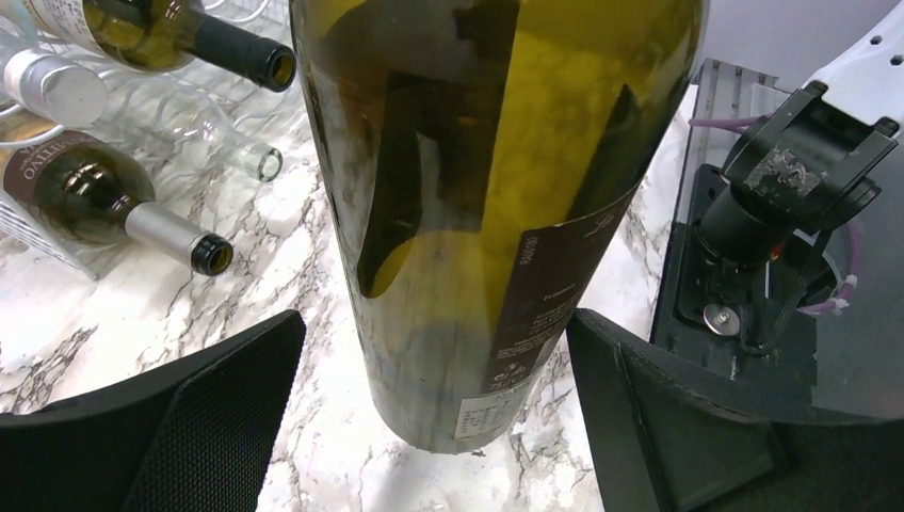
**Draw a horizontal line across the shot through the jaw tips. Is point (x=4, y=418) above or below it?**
Below.

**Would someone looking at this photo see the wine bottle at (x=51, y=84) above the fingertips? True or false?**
True.

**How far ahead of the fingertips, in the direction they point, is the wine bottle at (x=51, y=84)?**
5.4 inches.

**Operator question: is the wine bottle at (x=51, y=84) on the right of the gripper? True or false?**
False.

